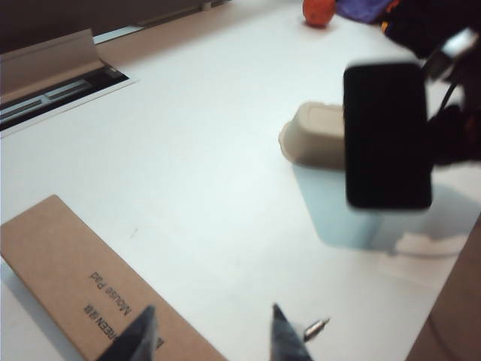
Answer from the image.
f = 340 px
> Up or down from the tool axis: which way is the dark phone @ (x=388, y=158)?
Down.
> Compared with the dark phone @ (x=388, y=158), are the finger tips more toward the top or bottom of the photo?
Bottom.
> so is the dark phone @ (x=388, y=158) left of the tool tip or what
No.
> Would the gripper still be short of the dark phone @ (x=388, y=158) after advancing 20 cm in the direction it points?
Yes.
